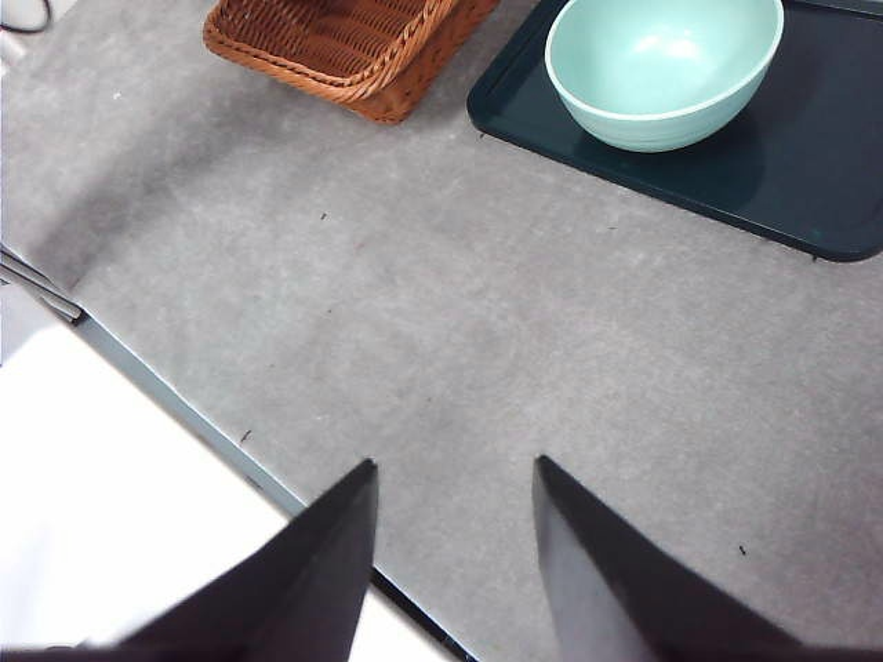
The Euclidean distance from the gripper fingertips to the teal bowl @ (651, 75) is 34.5 centimetres.
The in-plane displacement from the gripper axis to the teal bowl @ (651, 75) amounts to 12.3 centimetres to the right and 7.9 centimetres up.
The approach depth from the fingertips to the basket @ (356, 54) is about 42.3 centimetres.
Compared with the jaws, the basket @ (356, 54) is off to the left.
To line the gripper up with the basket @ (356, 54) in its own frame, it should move 7.4 centimetres to the left and 9.6 centimetres up.
